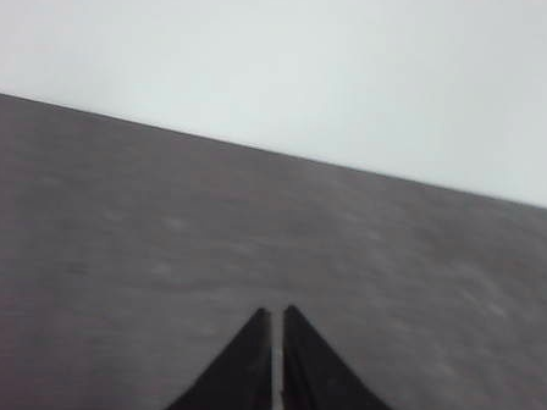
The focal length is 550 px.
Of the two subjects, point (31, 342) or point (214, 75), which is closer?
point (31, 342)

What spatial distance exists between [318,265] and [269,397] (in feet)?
1.756

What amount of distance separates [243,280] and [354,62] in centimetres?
35.2

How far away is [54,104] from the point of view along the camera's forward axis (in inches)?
27.74

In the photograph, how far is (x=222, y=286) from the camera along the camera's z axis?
0.556 meters

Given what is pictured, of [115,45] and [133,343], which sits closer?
[133,343]

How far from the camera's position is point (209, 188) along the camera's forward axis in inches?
26.96

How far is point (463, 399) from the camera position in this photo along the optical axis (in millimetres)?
553

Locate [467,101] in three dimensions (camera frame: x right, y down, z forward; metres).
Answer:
(0.291, -0.155, 0.830)

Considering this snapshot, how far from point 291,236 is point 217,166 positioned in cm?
14.6

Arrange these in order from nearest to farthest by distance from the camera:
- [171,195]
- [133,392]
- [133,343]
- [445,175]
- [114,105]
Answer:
1. [133,392]
2. [133,343]
3. [171,195]
4. [114,105]
5. [445,175]

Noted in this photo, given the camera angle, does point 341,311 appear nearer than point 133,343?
No

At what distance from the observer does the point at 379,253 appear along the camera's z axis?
27.90 inches

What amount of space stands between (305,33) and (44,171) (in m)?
0.359

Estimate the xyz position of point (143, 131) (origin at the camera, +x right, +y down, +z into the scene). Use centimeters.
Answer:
(-17.3, -9.9, 73.8)

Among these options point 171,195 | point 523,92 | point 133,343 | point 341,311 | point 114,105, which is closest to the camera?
point 133,343

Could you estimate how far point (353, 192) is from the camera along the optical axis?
81.5cm

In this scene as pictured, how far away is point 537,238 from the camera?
91.6 cm

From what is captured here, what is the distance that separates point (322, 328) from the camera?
559 mm

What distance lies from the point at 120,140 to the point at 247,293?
27.6cm

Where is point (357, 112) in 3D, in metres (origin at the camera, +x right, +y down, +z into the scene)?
(0.121, -0.134, 0.799)

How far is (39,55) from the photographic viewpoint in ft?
2.156

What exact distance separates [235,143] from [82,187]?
0.259 metres
